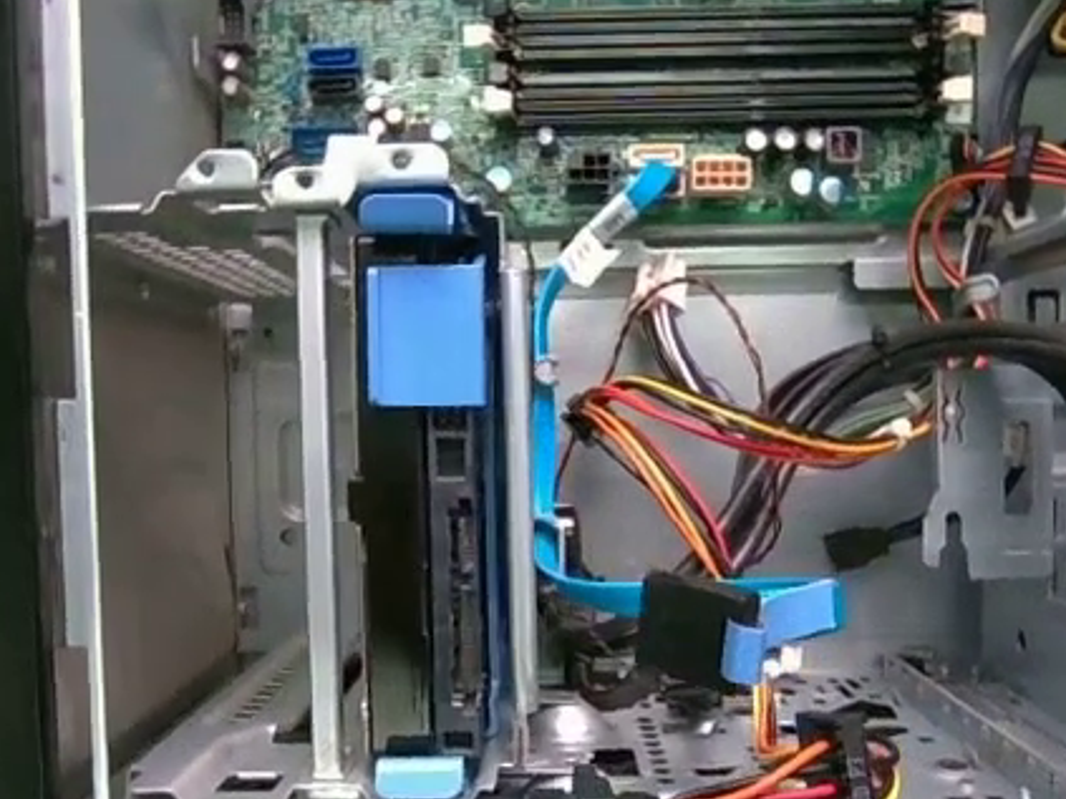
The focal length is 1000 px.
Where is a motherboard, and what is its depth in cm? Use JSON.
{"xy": [570, 11], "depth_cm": 31.2}
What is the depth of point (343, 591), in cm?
19.5
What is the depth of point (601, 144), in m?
0.319
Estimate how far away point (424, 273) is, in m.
0.183
